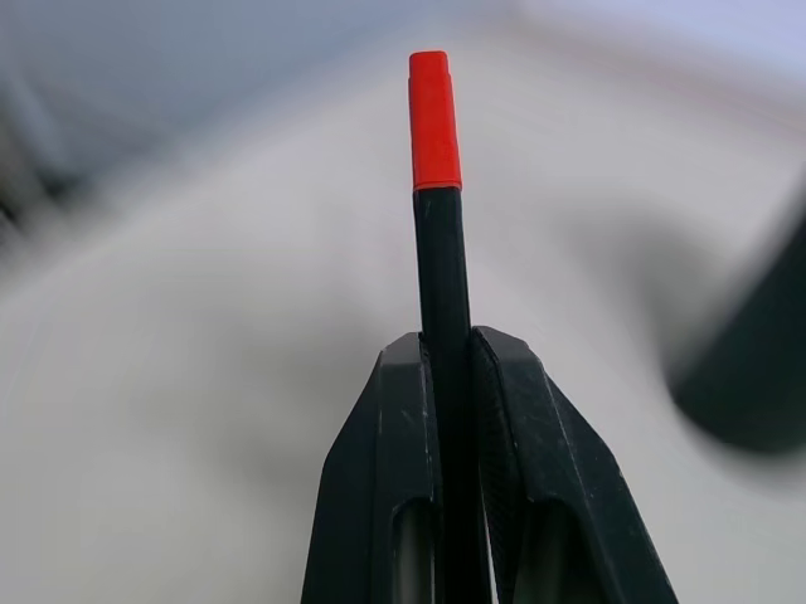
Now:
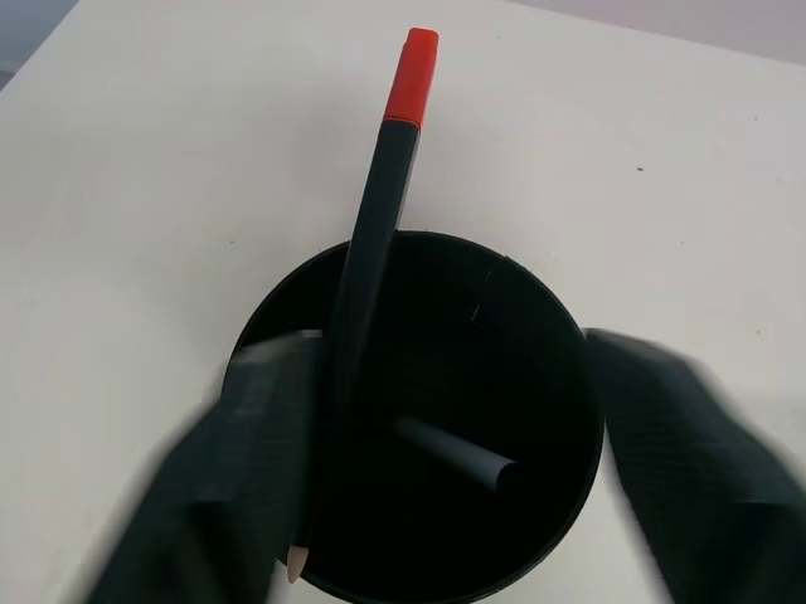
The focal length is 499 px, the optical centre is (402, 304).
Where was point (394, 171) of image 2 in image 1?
moved
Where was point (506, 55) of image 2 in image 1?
[713, 124]
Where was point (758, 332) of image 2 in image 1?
out of view
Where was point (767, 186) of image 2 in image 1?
out of view
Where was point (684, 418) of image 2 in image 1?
on the gripper
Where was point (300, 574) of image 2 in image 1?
on the gripper
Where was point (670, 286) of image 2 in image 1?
out of view
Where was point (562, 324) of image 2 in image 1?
on the gripper
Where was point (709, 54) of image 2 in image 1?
out of view
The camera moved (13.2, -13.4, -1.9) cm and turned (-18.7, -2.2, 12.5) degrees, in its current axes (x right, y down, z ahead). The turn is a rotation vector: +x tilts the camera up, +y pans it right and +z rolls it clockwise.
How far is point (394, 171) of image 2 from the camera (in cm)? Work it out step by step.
In image 1: it moved, so can't triangulate
Estimated depth ≈ 12.2 cm
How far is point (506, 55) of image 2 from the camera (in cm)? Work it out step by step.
In image 1: (713, 124)
Lens distortion: small
With the camera's turn undone = (713, 124) rotated by (18.7, 2.2, -12.5) degrees = (738, -192)
Shift in y = -192 − 55 = -247 px
Pixels from centre = -192 − 304 = -496 px
Depth = (focal length × move down − pixels from centre × move ahead) / shift = (499 × (-13.4) − (-496) × (-1.9)) / (-247) = (-6686.6 − 942.4) / (-247) = -7629 / (-247) = 30.9 cm
